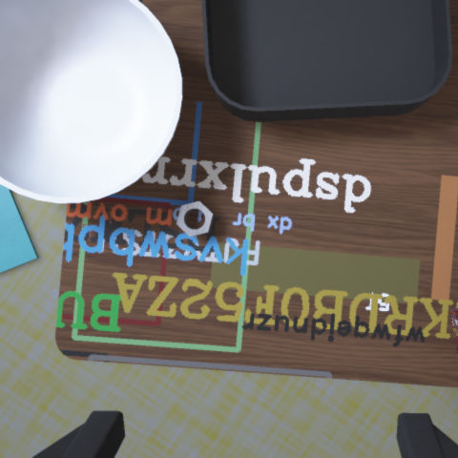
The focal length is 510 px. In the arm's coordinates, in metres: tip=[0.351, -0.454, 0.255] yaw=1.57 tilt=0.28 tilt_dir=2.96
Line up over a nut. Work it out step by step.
Nut: pixel (185, 214)
Where the gripper would land: (270, 312)
Offset right in the image ≈ -0.051 m
Offset up in the image ≈ 0.060 m
Image right, in the arm's axes = (cos(yaw), sin(yaw)) = (cos(1.57), sin(1.57)) = (0.001, 1.000)
Image up, in the arm's axes = (-sin(yaw), cos(yaw)) = (-1.000, 0.001)
Move = offset right × image right + offset up × image up = -0.051 × (0.001, 1.000) + 0.060 × (-1.000, 0.001) = (-0.060, -0.051) m
Goal = tip + move = (0.351, -0.454) + (-0.060, -0.051) = (0.291, -0.505) m
Length of the move = √((-0.060)² + (-0.051)²) = 0.079 m
Lined up to begin with (within 0.02 m)? 0.079 ≥ 0.02, so no
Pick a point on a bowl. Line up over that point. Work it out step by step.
Bowl: pixel (83, 96)
Where the gripper would land: (270, 312)
Offset right in the image ≈ -0.113 m
Offset up in the image ≈ 0.130 m
Image right, in the arm's axes = (cos(yaw), sin(yaw)) = (cos(1.57), sin(1.57)) = (0.001, 1.000)
Image up, in the arm's axes = (-sin(yaw), cos(yaw)) = (-1.000, 0.001)
Move = offset right × image right + offset up × image up = -0.113 × (0.001, 1.000) + 0.130 × (-1.000, 0.001) = (-0.130, -0.113) m
Goal = tip + move = (0.351, -0.454) + (-0.130, -0.113) = (0.221, -0.567) m
Length of the move = √((-0.130)² + (-0.113)²) = 0.172 m
Lined up to begin with (within 0.02 m)? 0.172 ≥ 0.02, so no
